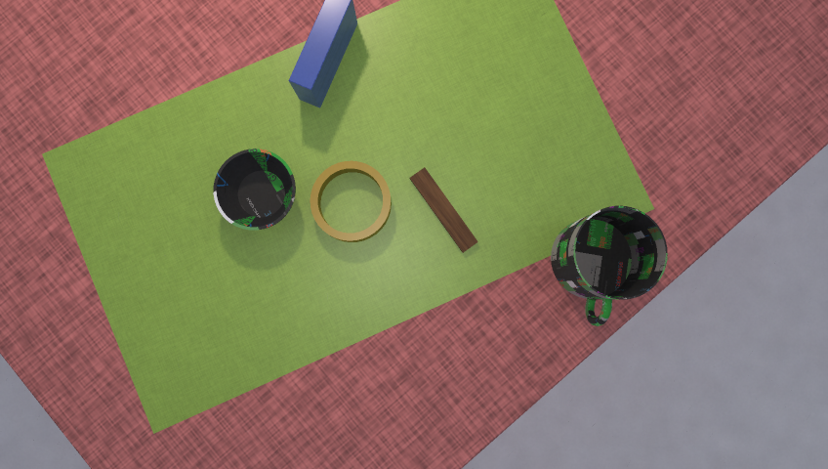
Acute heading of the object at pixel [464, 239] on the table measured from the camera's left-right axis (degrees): 55 degrees
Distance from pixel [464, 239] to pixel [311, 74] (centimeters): 25.7 cm
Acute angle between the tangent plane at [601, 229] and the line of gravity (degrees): 90 degrees
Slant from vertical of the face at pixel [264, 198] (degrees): 90 degrees
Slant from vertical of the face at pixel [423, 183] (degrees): 90 degrees
